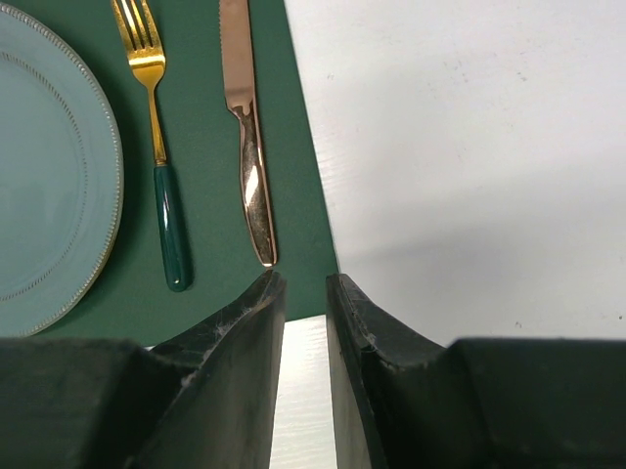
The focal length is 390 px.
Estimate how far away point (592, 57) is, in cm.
22.8
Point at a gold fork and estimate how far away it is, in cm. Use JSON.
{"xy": [142, 43], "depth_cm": 24.0}
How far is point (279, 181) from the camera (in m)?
0.245
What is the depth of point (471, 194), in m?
0.238
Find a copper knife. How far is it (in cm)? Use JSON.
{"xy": [238, 63], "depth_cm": 23.6}
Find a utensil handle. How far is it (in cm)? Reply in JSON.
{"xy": [255, 192], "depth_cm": 24.1}
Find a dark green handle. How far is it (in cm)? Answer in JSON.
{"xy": [174, 248], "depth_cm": 24.4}
